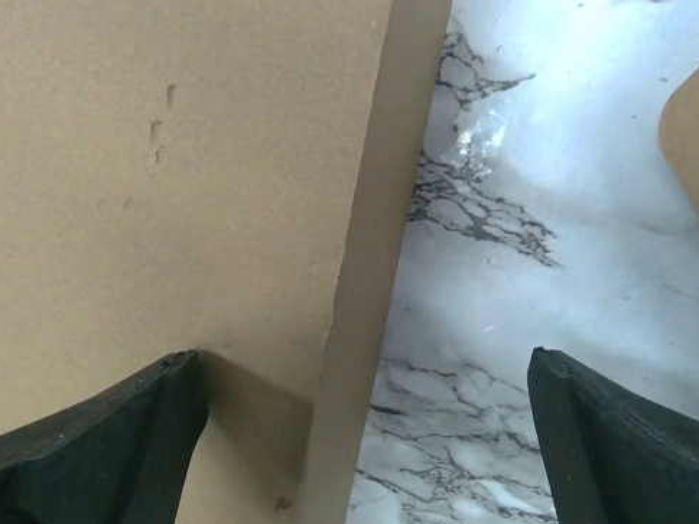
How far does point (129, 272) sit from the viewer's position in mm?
158

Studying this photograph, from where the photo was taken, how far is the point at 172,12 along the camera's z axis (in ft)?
0.473

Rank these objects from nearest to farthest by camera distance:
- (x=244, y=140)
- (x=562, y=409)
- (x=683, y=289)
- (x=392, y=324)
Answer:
(x=562, y=409), (x=244, y=140), (x=683, y=289), (x=392, y=324)

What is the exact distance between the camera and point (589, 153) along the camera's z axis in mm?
170

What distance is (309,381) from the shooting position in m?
0.143

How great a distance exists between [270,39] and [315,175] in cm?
3.3

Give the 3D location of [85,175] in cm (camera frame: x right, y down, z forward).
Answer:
(-7.1, -2.3, 16.0)

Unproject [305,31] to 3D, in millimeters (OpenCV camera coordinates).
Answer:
(-10, -53, 134)

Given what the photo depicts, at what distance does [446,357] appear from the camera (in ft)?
0.627

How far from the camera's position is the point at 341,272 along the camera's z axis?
13.7cm

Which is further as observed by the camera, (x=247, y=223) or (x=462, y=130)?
(x=462, y=130)

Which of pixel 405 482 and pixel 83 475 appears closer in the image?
pixel 83 475

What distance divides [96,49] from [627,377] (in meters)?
0.181

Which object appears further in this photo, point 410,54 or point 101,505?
point 410,54

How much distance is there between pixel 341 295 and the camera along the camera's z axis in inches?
5.59

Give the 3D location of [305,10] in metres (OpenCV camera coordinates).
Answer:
(-0.010, -0.057, 0.133)

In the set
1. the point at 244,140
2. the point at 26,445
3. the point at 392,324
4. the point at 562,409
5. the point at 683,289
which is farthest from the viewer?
the point at 392,324

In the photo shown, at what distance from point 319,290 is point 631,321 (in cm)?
10.2

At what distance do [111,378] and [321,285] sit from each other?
0.074m

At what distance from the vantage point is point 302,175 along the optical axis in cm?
13.7

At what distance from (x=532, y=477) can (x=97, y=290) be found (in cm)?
15.0

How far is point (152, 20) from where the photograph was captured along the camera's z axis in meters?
0.147

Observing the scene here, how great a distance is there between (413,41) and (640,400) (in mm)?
104
